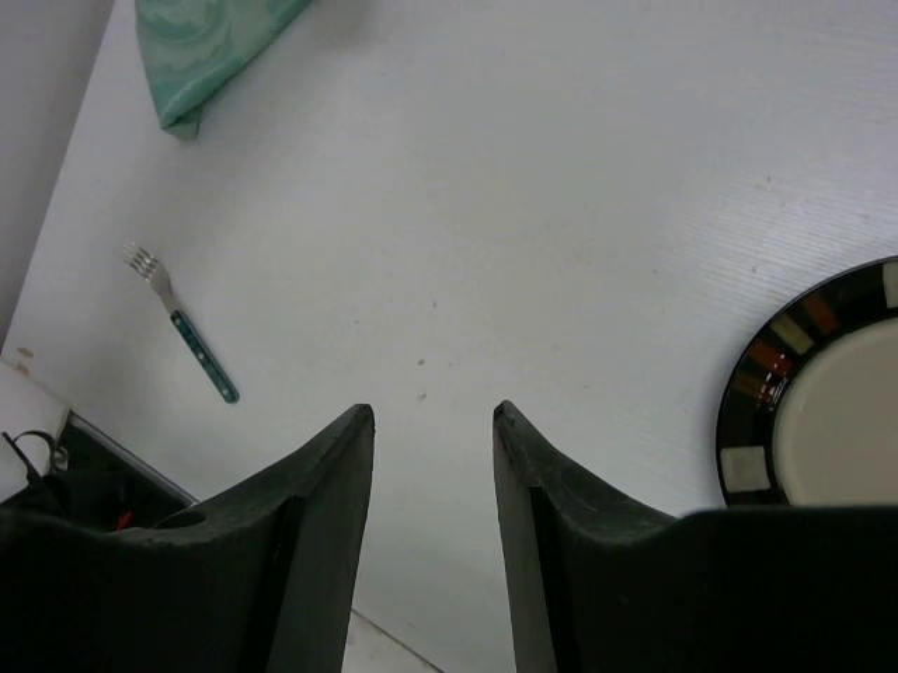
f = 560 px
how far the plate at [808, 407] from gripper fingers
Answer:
28.3 centimeters
